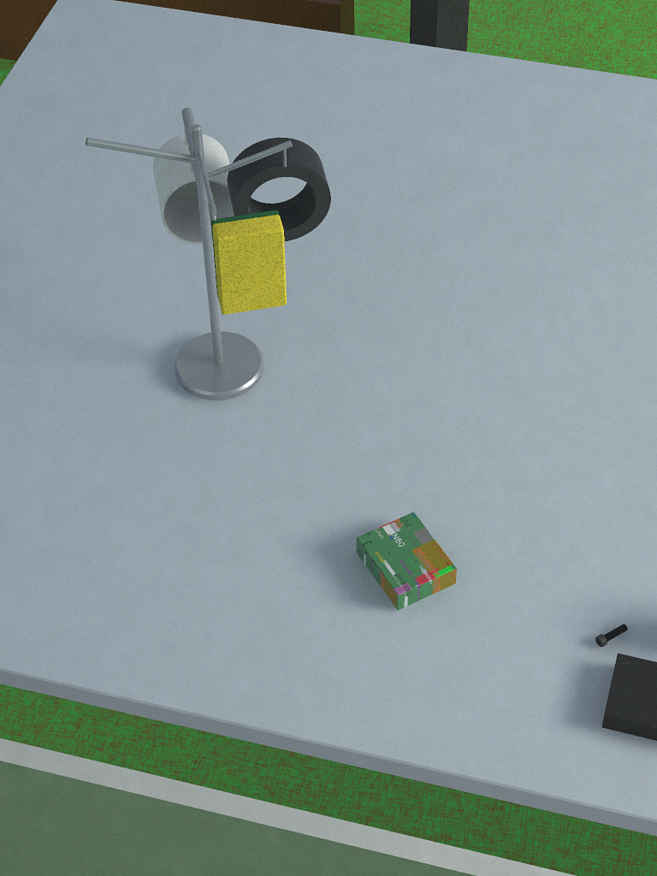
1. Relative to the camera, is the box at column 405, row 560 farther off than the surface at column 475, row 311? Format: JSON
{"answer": false}
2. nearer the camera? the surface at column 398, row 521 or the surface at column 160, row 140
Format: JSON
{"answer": "surface at column 398, row 521"}
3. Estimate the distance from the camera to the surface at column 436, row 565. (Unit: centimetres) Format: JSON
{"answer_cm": 172}
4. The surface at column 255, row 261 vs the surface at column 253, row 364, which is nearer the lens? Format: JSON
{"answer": "surface at column 255, row 261"}
